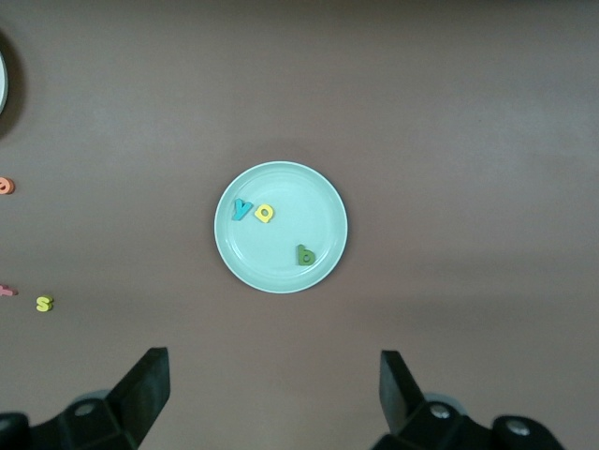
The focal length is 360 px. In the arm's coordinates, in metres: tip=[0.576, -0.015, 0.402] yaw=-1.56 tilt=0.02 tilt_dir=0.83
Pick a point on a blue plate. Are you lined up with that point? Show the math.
Blue plate: at (282, 247)
Spot straight below the gripper: (297, 239)
Offset right in the image ≈ -0.023 m
Offset up in the image ≈ -0.013 m
Image right, in the arm's axes = (cos(yaw), sin(yaw)) = (cos(-1.56), sin(-1.56)) = (0.011, -1.000)
Image up, in the arm's axes = (-sin(yaw), cos(yaw)) = (1.000, 0.011)
Move = offset right · image right + offset up · image up = -0.023 · (0.011, -1.000) + (-0.013) · (1.000, 0.011) = (-0.013, 0.023) m
Goal = tip + move = (0.576, -0.015) + (-0.013, 0.023) = (0.563, 0.008) m
Distance to move = √((-0.013)² + 0.023²) = 0.026 m
Lined up (within 0.02 m)? 0.026 ≥ 0.02, so no
